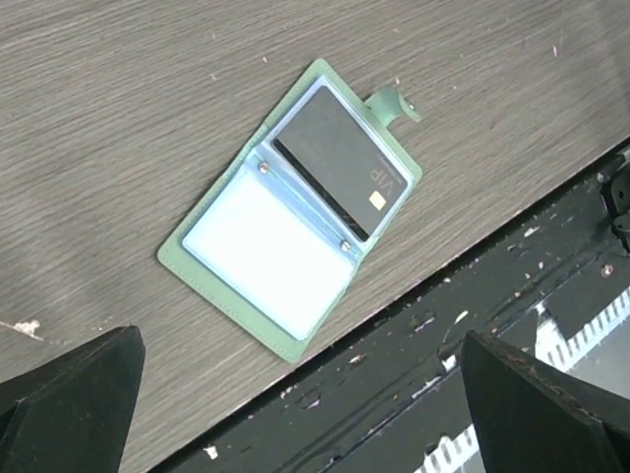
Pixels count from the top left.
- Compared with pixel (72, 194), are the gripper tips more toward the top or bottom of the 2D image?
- bottom
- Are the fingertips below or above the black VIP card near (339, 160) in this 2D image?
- below
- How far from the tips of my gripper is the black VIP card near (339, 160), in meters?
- 0.207 m
